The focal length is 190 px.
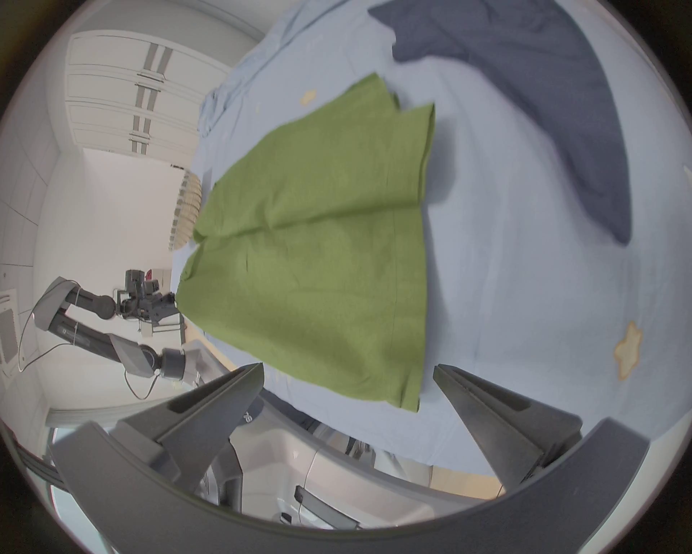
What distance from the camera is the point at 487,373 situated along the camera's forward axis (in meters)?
0.092

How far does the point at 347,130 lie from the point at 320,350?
0.185 meters

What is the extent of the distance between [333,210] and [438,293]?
10.0 centimetres

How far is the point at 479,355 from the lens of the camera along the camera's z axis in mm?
96

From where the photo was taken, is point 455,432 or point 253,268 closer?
point 455,432

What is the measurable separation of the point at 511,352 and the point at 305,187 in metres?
0.201

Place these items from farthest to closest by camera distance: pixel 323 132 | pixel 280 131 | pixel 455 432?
pixel 280 131, pixel 323 132, pixel 455 432

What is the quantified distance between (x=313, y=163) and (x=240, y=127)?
17.03 inches

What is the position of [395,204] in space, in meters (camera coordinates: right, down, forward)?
(0.034, -0.049, 0.120)

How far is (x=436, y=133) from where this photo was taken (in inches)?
4.43

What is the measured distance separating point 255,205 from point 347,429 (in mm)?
265

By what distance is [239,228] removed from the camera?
23.2cm

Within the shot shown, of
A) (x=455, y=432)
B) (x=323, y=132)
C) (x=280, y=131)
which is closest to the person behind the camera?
(x=455, y=432)

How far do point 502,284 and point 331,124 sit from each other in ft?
0.627

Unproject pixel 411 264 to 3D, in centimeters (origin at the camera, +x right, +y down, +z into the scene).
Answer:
(4.4, -0.8, 12.0)

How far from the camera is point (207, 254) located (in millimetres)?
314

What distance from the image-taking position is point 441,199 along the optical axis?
0.113 meters

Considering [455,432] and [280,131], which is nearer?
[455,432]

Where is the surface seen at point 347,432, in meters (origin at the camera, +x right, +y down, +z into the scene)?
(0.002, 0.148, 0.146)

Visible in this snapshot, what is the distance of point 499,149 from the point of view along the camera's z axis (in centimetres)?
8.8

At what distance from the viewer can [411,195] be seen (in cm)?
10.5

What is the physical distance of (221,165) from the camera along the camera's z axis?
0.399 m

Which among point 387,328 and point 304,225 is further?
point 304,225
